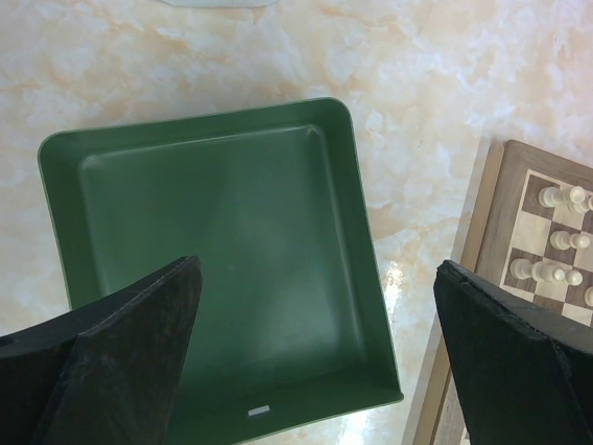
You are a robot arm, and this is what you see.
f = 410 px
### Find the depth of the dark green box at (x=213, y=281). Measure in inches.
Roughly 11.8 inches

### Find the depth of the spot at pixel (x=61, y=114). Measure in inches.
Roughly 11.1 inches

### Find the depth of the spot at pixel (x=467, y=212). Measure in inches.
Roughly 13.2 inches

